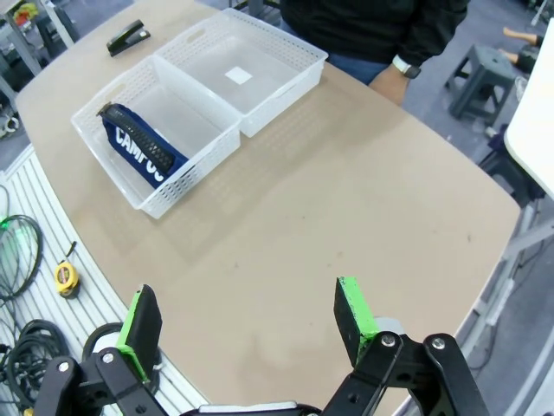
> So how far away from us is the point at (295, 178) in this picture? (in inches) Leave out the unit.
21.8
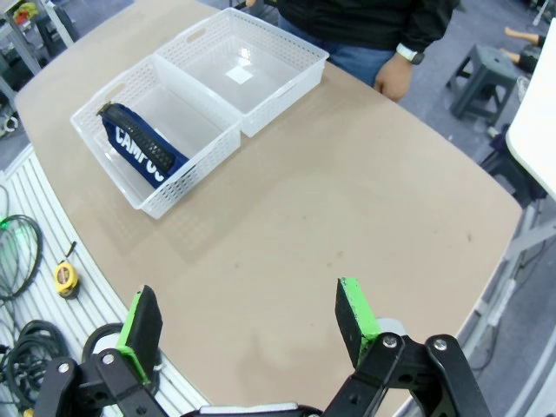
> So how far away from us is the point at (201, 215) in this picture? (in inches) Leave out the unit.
21.6
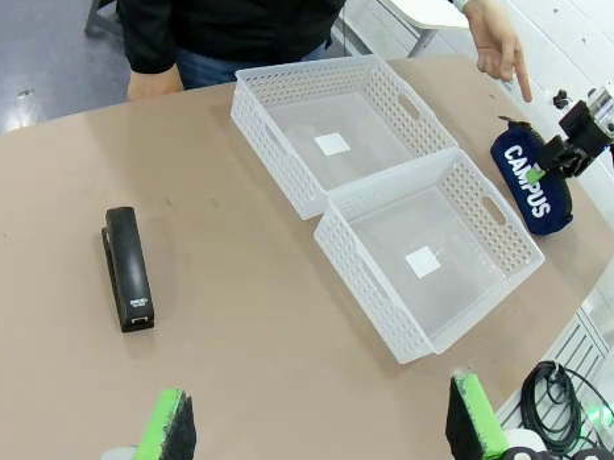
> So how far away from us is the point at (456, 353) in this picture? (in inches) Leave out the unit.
22.9
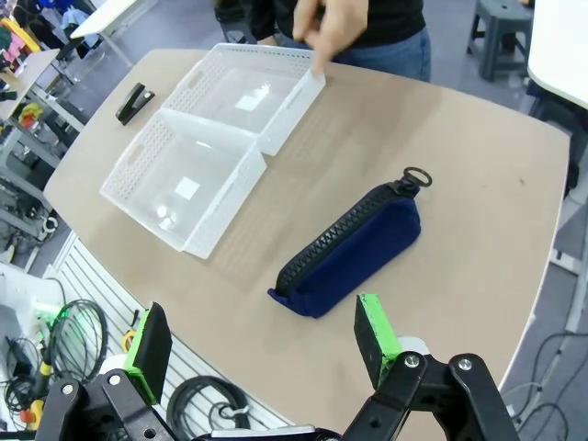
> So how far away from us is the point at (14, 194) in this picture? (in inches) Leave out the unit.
74.7
